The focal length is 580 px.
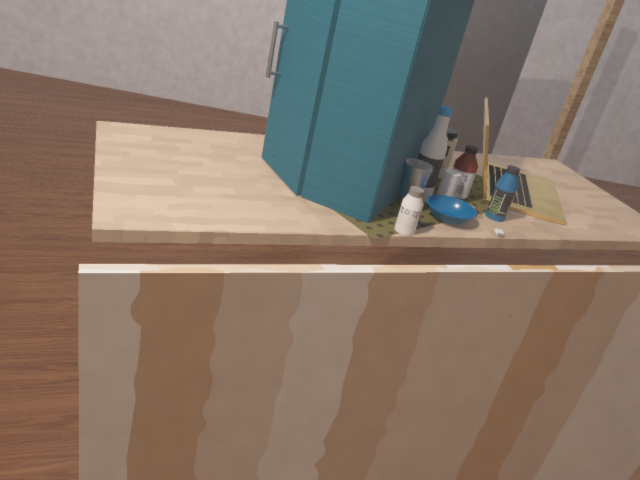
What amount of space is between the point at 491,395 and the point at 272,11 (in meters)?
3.794

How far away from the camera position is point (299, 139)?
126.6 centimetres

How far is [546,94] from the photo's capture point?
4.615 metres

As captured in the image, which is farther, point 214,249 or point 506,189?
point 214,249

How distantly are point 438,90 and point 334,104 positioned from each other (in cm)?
35.0

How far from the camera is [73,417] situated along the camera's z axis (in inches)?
69.53

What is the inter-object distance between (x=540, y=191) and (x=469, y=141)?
5.200ft

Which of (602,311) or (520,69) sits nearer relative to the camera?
(602,311)

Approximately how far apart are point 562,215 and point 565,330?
53.3 centimetres

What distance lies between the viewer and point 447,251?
323.4 centimetres

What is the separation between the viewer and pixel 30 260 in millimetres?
2401

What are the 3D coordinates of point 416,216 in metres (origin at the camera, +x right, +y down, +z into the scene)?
(0.205, -0.050, 1.224)

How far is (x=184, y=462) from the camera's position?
932 millimetres

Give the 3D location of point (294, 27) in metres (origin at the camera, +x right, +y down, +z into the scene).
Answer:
(-0.055, -0.461, 1.252)

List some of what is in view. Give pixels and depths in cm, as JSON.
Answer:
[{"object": "cylinder", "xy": [449, 182], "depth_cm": 139.4}, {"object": "laptop", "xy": [531, 187], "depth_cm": 164.0}]

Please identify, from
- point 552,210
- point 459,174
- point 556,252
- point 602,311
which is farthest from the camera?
point 556,252

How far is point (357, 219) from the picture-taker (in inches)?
49.71

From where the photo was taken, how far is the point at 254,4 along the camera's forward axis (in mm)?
4229
